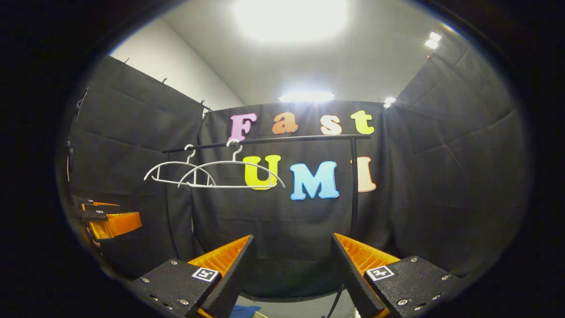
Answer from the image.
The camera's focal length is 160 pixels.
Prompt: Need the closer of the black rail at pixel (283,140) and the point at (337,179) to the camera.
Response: The black rail at pixel (283,140).

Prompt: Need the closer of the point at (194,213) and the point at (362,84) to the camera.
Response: The point at (194,213).

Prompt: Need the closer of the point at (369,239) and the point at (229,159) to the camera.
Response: The point at (369,239).

